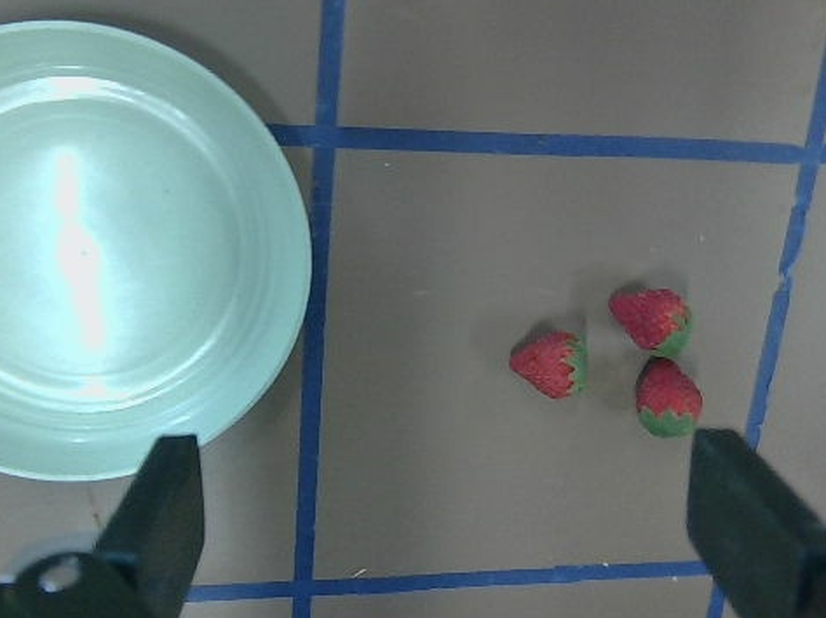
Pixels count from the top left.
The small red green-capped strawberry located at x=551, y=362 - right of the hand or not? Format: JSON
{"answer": true}
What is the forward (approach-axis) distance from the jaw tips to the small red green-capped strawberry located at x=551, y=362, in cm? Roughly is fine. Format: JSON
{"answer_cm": 22}
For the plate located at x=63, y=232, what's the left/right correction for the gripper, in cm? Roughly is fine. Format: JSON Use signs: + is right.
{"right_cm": -16}
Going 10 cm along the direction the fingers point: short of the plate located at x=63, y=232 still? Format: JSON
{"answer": true}
